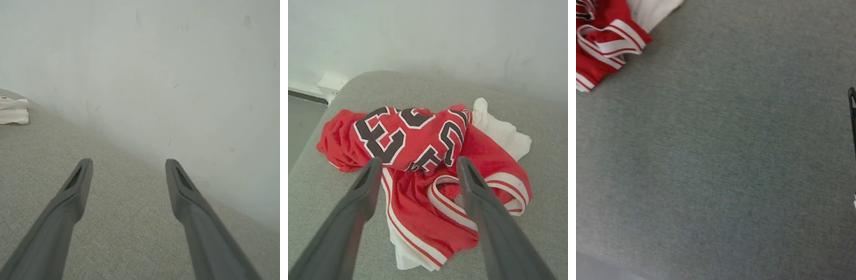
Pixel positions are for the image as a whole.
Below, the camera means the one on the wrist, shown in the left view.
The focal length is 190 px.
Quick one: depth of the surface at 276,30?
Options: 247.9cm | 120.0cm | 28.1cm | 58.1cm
28.1cm

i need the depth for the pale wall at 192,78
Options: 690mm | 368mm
368mm

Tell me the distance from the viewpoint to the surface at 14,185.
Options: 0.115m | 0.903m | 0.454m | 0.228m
0.228m

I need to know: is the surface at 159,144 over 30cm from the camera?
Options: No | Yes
Yes

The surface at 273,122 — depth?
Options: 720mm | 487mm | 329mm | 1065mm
329mm

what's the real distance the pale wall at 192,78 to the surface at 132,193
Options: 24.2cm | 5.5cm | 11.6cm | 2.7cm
24.2cm

